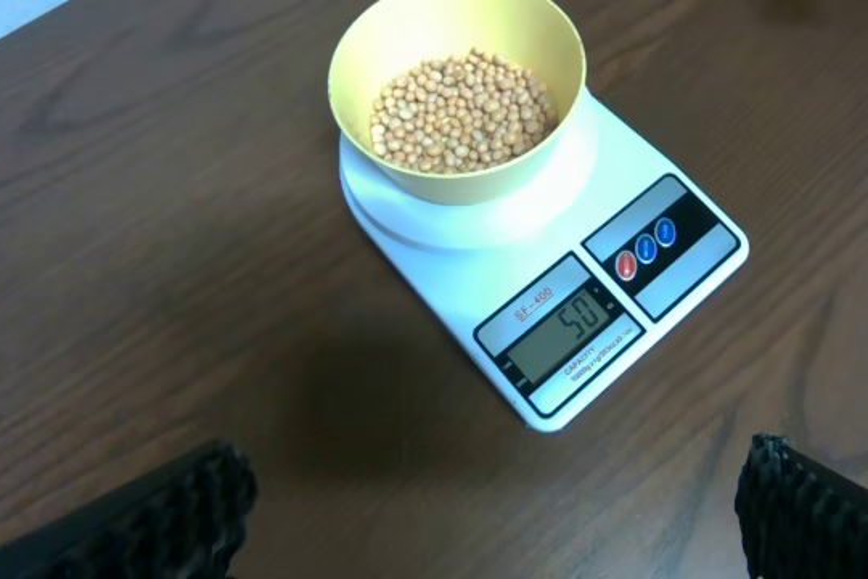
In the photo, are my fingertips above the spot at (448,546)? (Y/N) Y
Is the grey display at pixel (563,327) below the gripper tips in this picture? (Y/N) N
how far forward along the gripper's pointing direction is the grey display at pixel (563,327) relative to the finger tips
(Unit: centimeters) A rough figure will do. ~15 centimeters
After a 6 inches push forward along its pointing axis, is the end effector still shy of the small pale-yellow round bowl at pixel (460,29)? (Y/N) Y
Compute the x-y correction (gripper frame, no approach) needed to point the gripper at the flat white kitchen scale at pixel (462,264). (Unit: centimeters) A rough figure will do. 2 centimeters left and 3 centimeters down
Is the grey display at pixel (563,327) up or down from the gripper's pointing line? down
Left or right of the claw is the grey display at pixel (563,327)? right
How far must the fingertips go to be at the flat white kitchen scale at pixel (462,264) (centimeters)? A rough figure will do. ~18 centimeters
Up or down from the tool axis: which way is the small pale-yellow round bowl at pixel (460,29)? up
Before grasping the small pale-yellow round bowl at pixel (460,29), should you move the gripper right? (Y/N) N
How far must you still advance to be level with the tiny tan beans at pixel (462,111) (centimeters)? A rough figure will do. ~21 centimeters
